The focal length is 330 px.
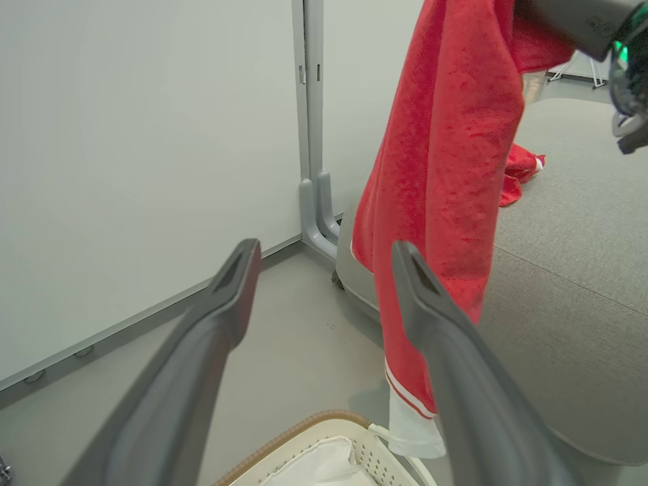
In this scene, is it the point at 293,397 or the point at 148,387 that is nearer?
the point at 148,387

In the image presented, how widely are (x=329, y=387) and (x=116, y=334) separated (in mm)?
488

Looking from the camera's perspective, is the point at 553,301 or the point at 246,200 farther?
the point at 246,200

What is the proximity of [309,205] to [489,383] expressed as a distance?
2.667 feet

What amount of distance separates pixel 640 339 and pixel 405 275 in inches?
17.13

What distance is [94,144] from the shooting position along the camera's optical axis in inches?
19.28

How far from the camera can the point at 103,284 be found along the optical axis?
0.59 meters

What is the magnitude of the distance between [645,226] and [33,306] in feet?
3.08

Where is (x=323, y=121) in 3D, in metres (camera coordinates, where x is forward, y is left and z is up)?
(0.800, 0.000, 0.300)

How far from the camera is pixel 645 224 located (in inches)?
17.32

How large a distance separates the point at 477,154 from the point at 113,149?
548 millimetres

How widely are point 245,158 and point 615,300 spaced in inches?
25.32

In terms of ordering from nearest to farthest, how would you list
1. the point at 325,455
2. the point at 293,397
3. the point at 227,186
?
the point at 325,455
the point at 293,397
the point at 227,186

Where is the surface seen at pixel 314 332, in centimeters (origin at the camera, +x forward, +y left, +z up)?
(73.8, 2.0, -19.9)

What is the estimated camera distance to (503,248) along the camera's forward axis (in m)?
0.45

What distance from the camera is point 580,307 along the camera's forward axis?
39.3 cm

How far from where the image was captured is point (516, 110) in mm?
173

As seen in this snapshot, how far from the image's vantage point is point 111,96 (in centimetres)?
47.8

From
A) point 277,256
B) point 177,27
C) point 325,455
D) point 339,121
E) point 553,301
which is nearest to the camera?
point 553,301

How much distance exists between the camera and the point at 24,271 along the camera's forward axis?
0.49 meters

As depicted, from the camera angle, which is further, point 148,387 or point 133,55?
point 133,55

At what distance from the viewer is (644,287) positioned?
372mm

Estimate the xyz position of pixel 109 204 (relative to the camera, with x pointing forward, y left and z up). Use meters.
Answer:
(0.543, 0.366, 0.066)
